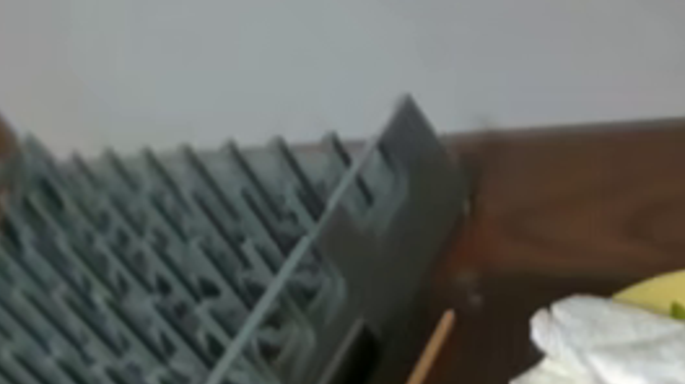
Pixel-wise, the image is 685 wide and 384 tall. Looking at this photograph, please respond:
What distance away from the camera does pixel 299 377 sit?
49.0 cm

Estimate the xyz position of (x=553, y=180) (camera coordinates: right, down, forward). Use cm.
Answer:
(15.4, -0.8, 60.2)

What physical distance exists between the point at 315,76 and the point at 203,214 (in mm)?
154

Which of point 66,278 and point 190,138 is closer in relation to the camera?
point 66,278

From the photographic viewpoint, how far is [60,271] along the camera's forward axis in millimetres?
793

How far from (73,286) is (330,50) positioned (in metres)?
0.31

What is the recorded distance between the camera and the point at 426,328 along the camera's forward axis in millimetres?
542

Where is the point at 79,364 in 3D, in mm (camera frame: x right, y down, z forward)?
(-206, 136, 675)

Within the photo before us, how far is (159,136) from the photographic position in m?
0.92

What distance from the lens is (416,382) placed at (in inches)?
20.03

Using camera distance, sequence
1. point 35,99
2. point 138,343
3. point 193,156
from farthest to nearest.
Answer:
point 35,99 > point 193,156 > point 138,343

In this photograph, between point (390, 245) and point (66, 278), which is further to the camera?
point (66, 278)

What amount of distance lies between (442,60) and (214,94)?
261 millimetres

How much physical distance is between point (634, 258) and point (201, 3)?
43.6 cm

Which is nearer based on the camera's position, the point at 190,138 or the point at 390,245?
the point at 390,245

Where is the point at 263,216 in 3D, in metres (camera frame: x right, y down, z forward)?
(-0.063, 0.020, 0.694)

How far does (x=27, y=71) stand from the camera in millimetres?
952

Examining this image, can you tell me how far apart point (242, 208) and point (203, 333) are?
11.0 centimetres

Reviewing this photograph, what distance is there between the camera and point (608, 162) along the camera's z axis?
1.933 ft

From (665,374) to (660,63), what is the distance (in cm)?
26.0

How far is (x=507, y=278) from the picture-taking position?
54.4 cm

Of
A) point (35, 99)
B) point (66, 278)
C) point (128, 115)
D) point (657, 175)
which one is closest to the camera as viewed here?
point (657, 175)

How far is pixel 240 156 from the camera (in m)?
0.67
